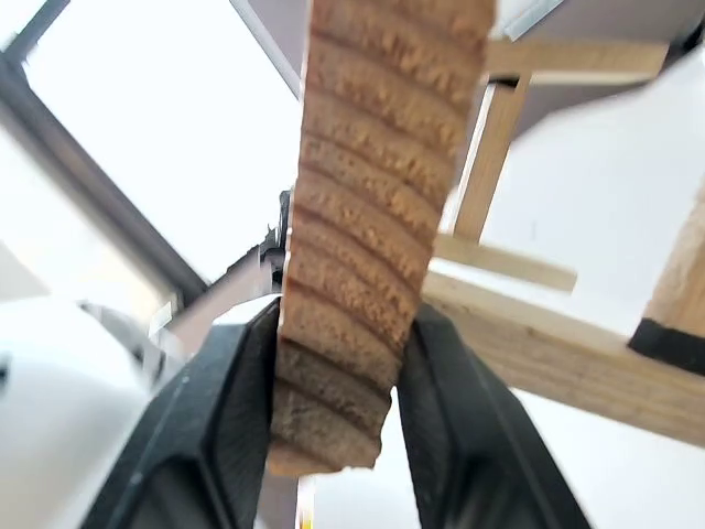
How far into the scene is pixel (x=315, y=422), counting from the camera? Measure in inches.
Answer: 3.3 in.
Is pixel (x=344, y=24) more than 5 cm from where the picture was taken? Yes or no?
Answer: Yes.
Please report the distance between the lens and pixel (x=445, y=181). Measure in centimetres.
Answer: 7.3 cm.
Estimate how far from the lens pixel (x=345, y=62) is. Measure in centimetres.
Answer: 6.8 cm.
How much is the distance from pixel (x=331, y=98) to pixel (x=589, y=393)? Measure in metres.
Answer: 0.123 m.
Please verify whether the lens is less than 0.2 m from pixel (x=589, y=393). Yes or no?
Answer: Yes.
